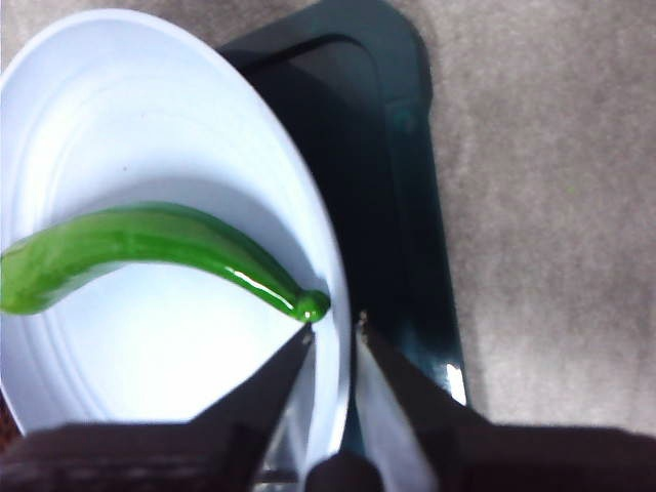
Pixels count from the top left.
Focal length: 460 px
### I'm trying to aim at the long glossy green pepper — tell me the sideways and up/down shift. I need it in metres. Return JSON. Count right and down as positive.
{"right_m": -0.103, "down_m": -0.005}

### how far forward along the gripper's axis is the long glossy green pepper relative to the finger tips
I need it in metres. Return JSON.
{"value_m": 0.051}

